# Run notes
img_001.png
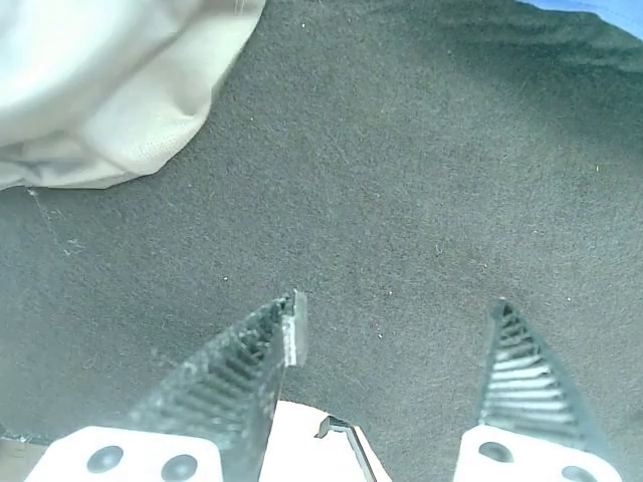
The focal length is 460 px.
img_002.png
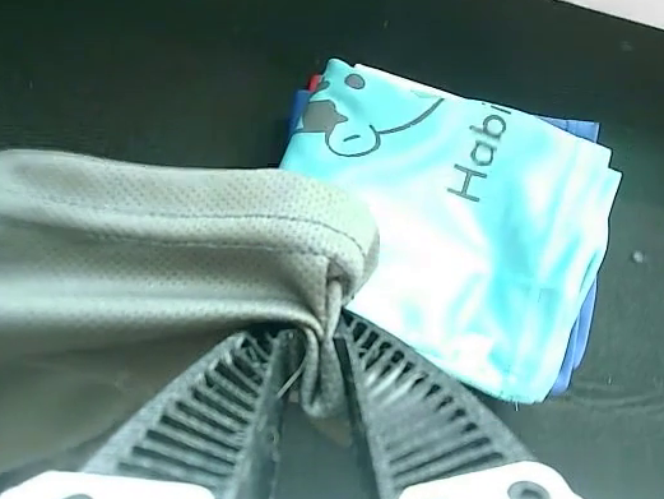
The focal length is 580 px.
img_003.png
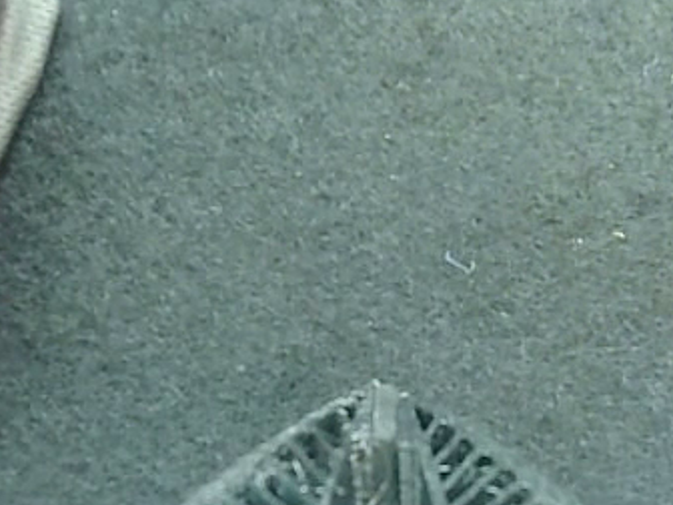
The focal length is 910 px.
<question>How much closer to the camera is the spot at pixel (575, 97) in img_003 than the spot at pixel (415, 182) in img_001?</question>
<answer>6.4 cm</answer>
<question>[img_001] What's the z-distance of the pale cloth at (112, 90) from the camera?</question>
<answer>about 19.5 cm</answer>
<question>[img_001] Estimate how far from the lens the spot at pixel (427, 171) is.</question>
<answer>about 21.0 cm</answer>
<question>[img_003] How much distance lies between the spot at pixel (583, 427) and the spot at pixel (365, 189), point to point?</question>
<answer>about 5.4 cm</answer>
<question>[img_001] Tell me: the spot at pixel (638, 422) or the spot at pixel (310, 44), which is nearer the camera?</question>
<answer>the spot at pixel (310, 44)</answer>
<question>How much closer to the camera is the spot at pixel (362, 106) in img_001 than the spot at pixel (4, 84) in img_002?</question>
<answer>13.5 cm</answer>
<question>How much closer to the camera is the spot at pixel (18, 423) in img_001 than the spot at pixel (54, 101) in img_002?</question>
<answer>6.4 cm</answer>
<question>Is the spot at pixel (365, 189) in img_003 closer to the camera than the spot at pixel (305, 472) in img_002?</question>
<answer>yes</answer>
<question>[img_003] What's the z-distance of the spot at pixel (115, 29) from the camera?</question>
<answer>about 16.4 cm</answer>
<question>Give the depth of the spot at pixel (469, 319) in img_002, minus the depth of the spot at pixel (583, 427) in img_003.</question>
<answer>13.6 cm</answer>
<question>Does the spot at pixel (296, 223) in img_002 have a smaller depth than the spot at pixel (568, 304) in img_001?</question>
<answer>yes</answer>
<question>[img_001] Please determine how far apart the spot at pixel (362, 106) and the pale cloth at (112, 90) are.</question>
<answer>about 10.7 cm</answer>
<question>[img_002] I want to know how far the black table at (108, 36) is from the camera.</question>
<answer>about 35.8 cm</answer>
